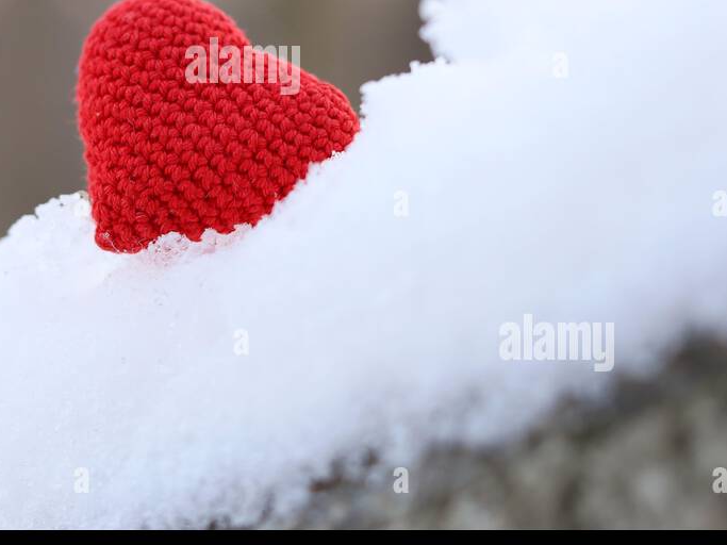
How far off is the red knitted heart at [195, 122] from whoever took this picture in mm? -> 274 millimeters
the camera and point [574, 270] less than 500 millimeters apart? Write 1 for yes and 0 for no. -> 1
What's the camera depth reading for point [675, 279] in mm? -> 207 millimeters
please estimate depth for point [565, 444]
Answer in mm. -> 207 millimeters
